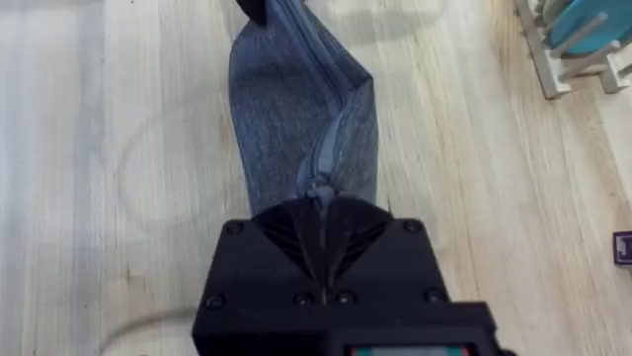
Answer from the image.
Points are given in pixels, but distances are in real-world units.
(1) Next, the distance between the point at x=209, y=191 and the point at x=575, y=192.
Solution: approx 32.6 cm
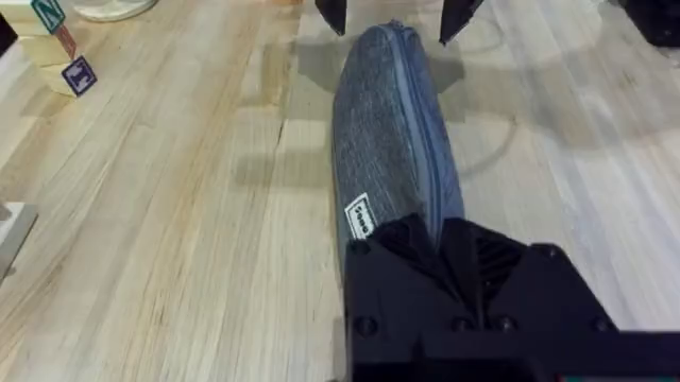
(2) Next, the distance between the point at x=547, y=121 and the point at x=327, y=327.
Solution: approx 26.8 cm
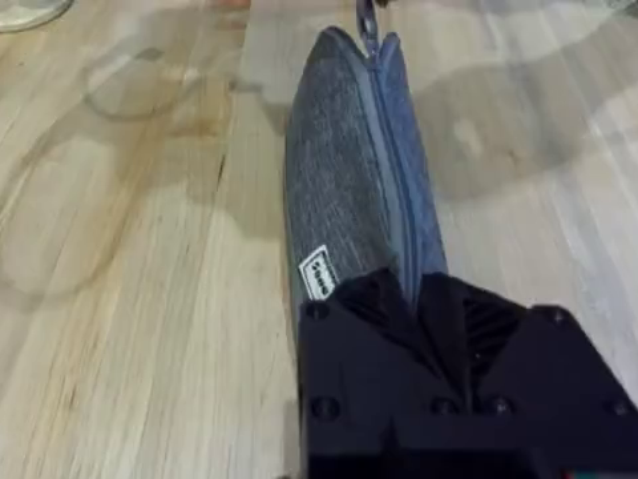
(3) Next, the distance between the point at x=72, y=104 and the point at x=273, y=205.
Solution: approx 19.8 cm
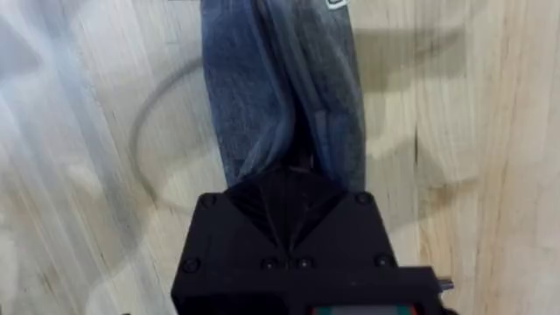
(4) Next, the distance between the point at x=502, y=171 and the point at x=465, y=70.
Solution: approx 8.5 cm
